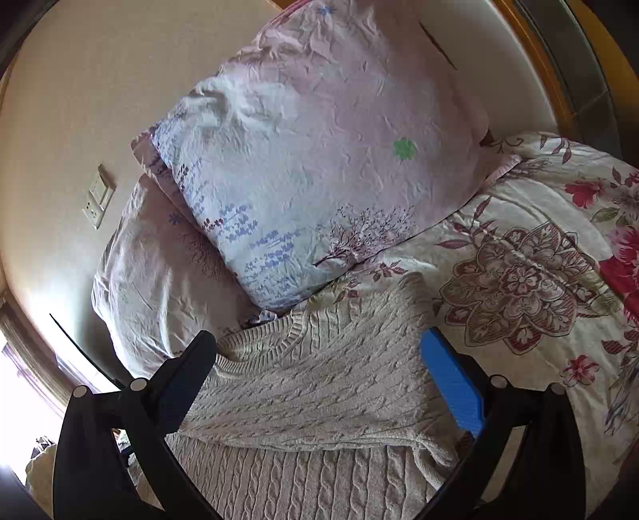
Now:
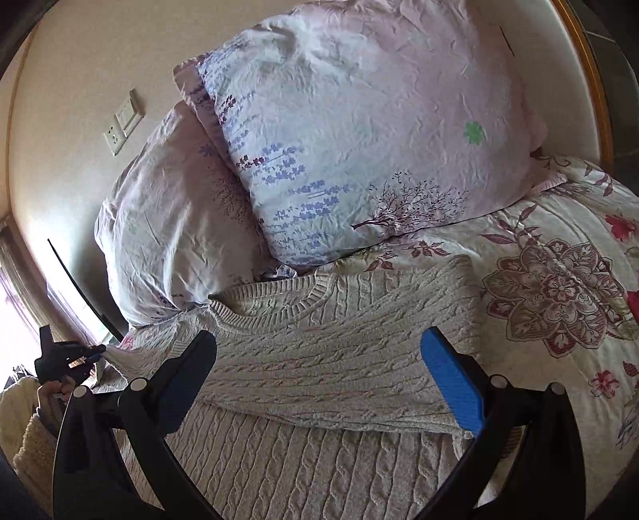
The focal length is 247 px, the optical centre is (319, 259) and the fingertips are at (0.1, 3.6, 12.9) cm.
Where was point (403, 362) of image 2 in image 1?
[364, 385]
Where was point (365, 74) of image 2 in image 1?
[289, 122]
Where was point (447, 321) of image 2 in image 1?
[399, 342]
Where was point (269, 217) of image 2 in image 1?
[240, 269]
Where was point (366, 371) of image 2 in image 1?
[336, 397]
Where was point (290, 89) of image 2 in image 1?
[229, 152]
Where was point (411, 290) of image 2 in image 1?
[368, 316]
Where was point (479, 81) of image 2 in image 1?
[399, 94]
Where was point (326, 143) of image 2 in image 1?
[269, 196]
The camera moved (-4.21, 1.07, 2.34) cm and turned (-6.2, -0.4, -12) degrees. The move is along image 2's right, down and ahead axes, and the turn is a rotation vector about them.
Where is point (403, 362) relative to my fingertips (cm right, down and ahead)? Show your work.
Same point in image 1: (364, 385)
Lens distortion: too large to triangulate
Estimated depth ~ 16.1 cm
Right of the camera ~ 6.1 cm
Down from the camera ~ 7.5 cm
Offset = (right, down, depth) - fingertips = (6.1, 7.5, 16.1) - (0.1, 3.6, 12.9) = (6.0, 3.9, 3.2) cm
Between the fingers? no
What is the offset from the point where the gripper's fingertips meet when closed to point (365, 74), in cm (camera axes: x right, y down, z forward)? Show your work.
Same point in image 1: (289, 122)
Lens distortion: too large to triangulate
Estimated depth ~ 18.7 cm
Right of the camera ~ 4.5 cm
Down from the camera ~ -18.0 cm
Offset = (right, down, depth) - fingertips = (4.5, -18.0, 18.7) - (0.1, 3.6, 12.9) = (4.4, -21.6, 5.8) cm
Between the fingers? no
